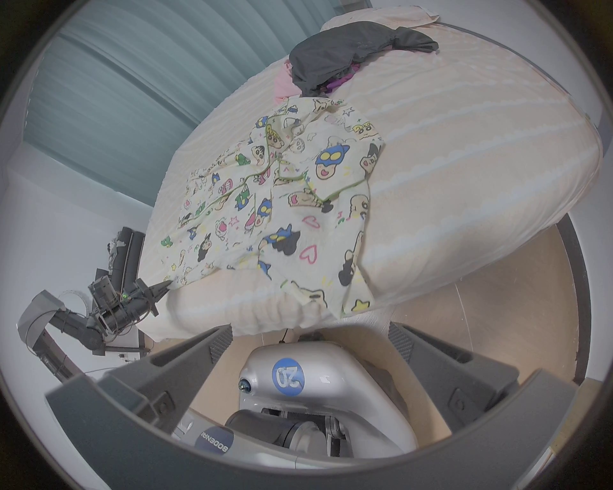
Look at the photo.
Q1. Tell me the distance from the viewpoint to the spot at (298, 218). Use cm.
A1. 19.9 centimeters.

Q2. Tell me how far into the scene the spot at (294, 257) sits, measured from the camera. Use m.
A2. 0.187 meters.

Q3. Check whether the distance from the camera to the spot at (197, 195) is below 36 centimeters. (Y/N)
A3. N.

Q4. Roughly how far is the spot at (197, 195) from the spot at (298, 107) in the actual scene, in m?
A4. 0.396 meters.

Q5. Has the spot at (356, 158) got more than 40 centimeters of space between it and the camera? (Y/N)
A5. N.

